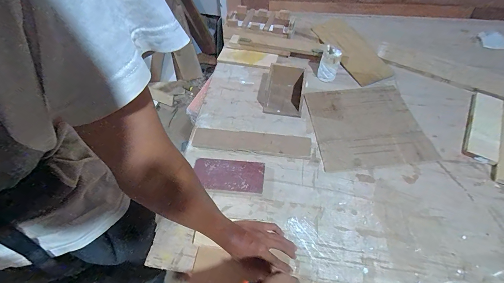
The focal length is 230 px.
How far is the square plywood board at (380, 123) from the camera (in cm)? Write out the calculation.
Opposite edges: (319, 152), (431, 141)
Physical size ~ 34.2 cm
Size in pixels = sqrt((431 - 319)**2 + (152 - 141)**2) = 113 px
Depth = focal length * physical size / size in pixels = 230 * 34.2 / 113 = 69.6 cm
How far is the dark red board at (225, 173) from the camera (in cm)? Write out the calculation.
Opposite edges: (194, 169), (263, 175)
Physical size ~ 19.0 cm
Size in pixels = sqrt((263 - 194)**2 + (175 - 169)**2) = 69 px
Depth = focal length * physical size / size in pixels = 230 * 19.0 / 69 = 63.3 cm
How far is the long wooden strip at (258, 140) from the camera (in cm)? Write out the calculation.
Opposite edges: (191, 135), (310, 149)
Physical size ~ 35.4 cm
Size in pixels = sqrt((310 - 191)**2 + (149 - 135)**2) = 120 px
Depth = focal length * physical size / size in pixels = 230 * 35.4 / 120 = 67.8 cm
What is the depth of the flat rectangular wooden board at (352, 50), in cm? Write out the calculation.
Opposite edges: (325, 21), (378, 81)
Physical size ~ 31.5 cm
Size in pixels = sqrt((378 - 325)**2 + (81 - 21)**2) = 80 px
Depth = focal length * physical size / size in pixels = 230 * 31.5 / 80 = 90.6 cm
